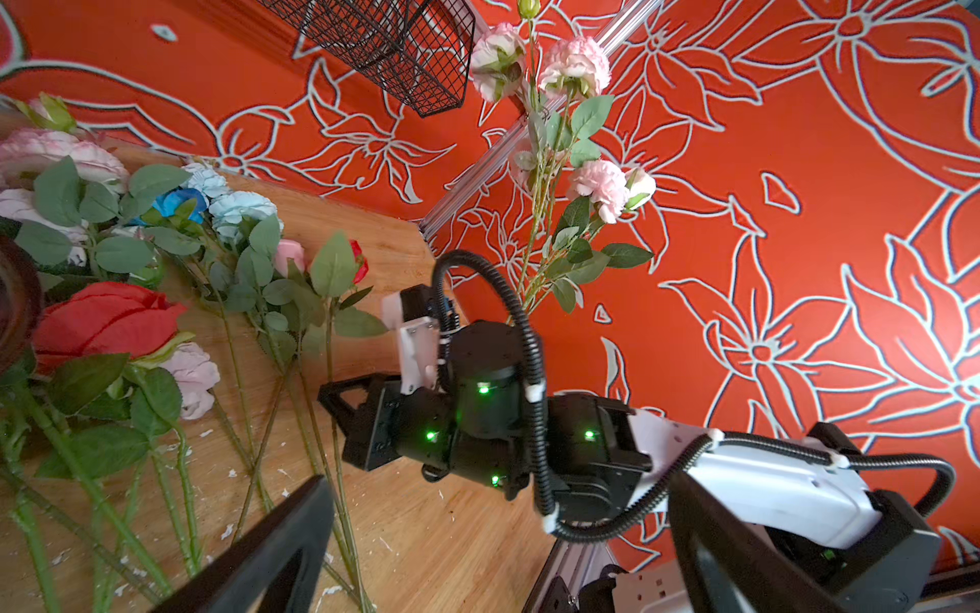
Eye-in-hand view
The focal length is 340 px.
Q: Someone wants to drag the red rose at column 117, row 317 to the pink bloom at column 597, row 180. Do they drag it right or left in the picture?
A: Right
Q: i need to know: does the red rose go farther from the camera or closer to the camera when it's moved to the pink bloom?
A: Farther
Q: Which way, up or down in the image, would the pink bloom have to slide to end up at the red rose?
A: Down
